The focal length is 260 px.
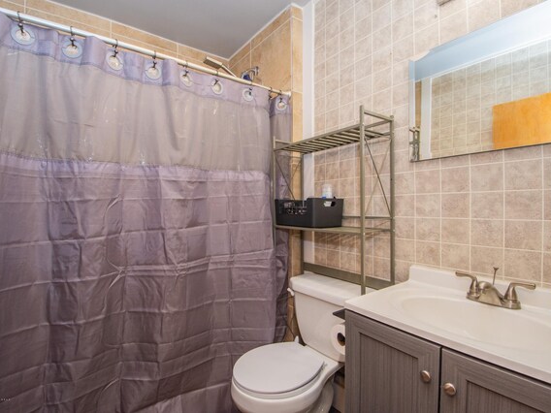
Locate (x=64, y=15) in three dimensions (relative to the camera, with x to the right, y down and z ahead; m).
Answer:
(-1.31, -1.18, 1.57)

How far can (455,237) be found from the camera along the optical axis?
1.07 m

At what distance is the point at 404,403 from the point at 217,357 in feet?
3.11

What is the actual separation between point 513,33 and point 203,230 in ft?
4.76

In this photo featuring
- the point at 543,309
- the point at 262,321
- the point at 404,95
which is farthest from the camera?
the point at 262,321

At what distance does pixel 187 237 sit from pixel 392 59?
1294 millimetres

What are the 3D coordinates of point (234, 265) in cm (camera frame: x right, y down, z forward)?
(-23, 32, 144)

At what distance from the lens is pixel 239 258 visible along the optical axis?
1.45m

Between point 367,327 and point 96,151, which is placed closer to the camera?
point 367,327

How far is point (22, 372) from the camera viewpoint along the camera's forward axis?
37.5 inches

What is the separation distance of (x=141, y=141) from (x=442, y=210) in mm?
1348

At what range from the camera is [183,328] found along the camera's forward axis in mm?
1272

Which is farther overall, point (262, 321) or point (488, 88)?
point (262, 321)

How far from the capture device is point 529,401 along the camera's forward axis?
0.58m

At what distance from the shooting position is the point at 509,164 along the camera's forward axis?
3.11ft

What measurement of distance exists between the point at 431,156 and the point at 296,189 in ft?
2.59

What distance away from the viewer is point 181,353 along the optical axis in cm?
127

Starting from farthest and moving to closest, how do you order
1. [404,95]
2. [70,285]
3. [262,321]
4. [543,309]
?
[262,321] > [404,95] > [70,285] > [543,309]

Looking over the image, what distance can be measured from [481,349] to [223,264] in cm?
108

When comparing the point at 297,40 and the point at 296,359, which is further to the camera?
the point at 297,40

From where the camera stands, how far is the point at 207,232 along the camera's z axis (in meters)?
1.37

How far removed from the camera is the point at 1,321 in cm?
92

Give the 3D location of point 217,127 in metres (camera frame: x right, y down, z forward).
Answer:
(-0.31, -0.42, 1.40)
